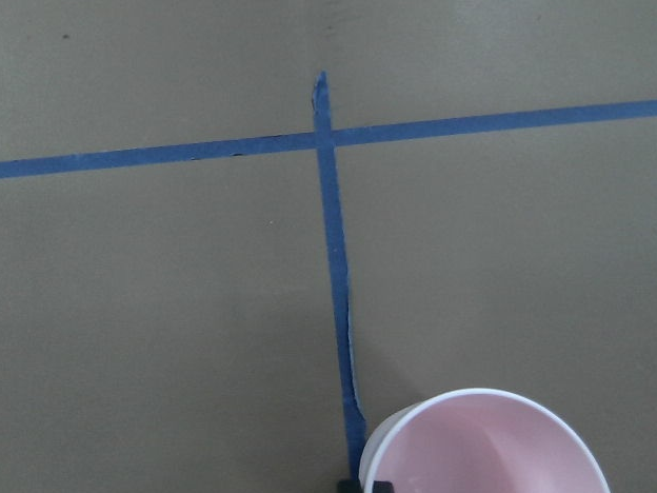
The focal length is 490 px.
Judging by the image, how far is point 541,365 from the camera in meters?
0.24

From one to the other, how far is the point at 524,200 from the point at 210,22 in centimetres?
20.7

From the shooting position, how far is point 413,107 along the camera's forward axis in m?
0.28

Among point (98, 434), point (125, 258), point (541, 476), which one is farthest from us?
point (125, 258)

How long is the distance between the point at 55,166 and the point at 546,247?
0.27 meters

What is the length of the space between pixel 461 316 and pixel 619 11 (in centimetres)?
21.0

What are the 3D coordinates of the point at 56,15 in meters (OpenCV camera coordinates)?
(-0.163, -0.138, 0.293)

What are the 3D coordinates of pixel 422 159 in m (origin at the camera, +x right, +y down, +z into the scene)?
(0.051, -0.047, 0.267)

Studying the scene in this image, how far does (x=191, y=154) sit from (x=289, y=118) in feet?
0.19

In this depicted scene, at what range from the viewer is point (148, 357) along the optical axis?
0.799 ft

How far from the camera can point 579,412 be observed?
0.23 m

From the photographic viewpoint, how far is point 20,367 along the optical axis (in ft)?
0.80

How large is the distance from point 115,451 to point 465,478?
166 millimetres

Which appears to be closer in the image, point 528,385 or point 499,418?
point 499,418

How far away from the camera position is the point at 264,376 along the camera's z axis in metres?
0.24

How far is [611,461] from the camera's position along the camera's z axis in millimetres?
231

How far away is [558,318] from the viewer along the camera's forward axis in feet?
0.81

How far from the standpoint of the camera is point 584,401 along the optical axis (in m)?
0.24

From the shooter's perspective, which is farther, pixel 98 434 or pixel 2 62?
pixel 2 62

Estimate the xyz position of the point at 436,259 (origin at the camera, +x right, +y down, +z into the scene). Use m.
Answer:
(0.056, 0.007, 0.254)

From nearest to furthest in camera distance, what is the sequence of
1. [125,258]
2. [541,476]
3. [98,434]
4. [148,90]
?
[541,476]
[98,434]
[125,258]
[148,90]
